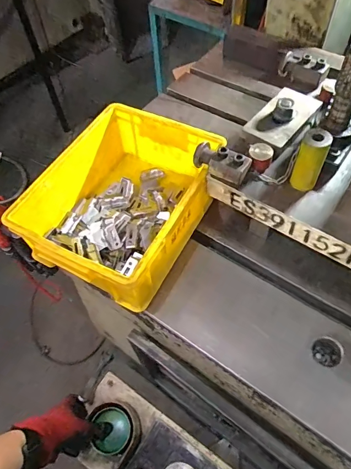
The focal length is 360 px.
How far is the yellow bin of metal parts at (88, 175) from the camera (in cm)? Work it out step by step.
Endpoints: (163, 116), (68, 272)
Physical span ≈ 33.9 cm
Apparent span = √((163 - 68)² + (272 - 116)²) = 183 px
Distance from the camera = focal length · physical span / apparent span = 360 · 33.9 / 183 = 66.7 cm
